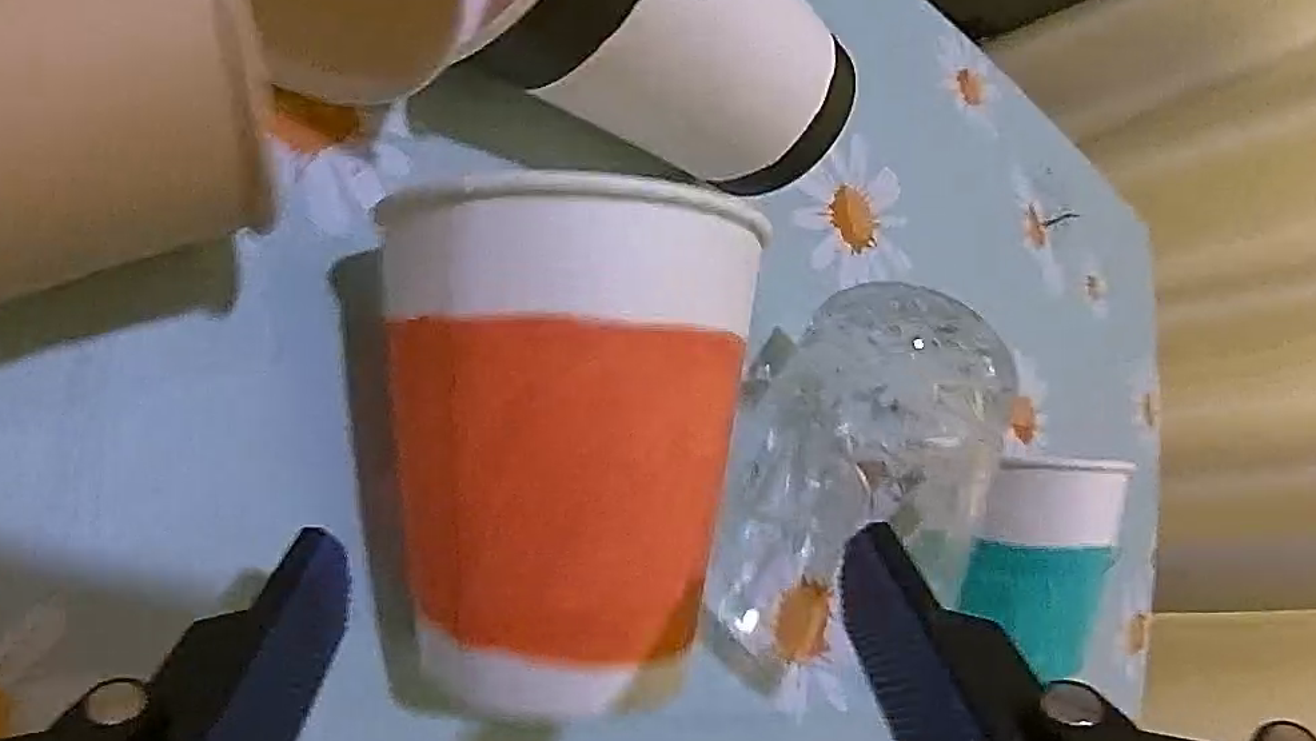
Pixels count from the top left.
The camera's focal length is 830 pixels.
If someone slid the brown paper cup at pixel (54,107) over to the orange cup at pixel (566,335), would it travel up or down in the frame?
down
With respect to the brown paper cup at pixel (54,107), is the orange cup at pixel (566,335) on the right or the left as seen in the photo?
right
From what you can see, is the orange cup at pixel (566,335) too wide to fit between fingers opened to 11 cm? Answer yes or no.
no
